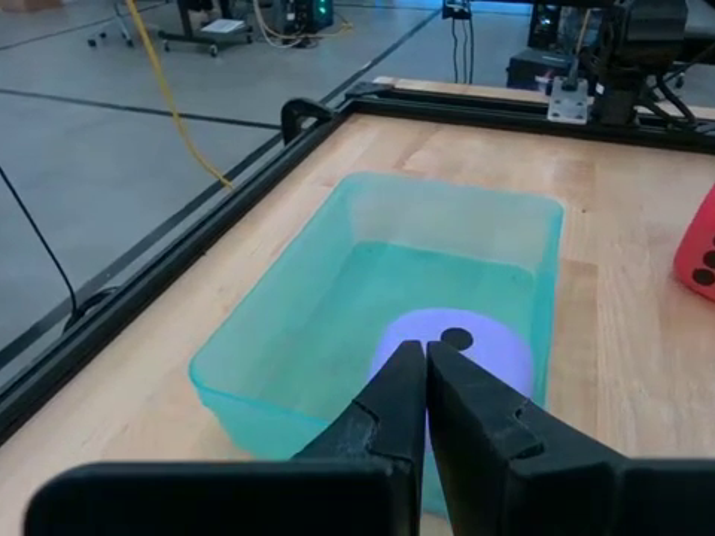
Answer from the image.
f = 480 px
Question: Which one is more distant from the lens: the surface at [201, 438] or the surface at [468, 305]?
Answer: surface at [468, 305]

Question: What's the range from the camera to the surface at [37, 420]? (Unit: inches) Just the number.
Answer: 12.5

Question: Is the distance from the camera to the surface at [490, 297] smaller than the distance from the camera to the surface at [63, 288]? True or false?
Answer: true

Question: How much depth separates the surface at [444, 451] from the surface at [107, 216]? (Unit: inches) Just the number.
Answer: 82.9

